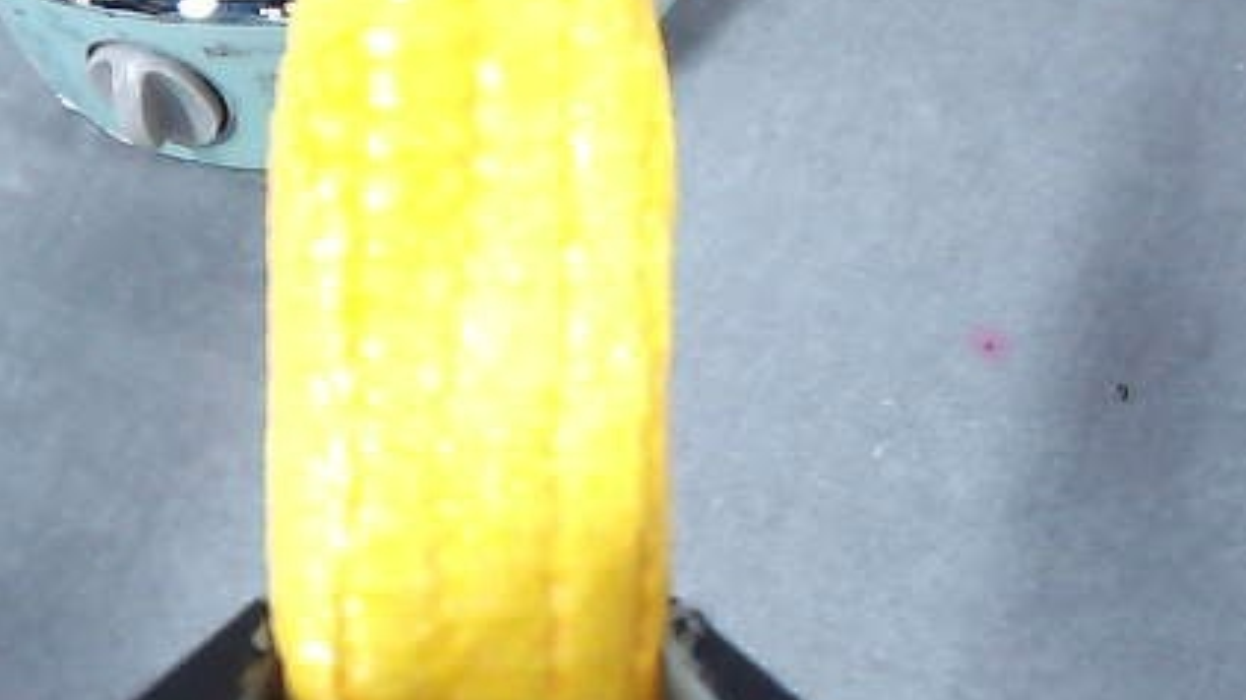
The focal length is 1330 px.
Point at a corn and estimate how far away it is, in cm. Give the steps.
Pixel: (473, 122)
Edges: (270, 395), (662, 395)
Size in the image = 662 - 270 = 392 px
True size ≈ 3.3 cm
Distance = focal length * true size / size in the image = 1330 * 3.3 / 392 = 11.2 cm
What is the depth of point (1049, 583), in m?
0.356
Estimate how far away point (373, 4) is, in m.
0.110
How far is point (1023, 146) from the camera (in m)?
0.403
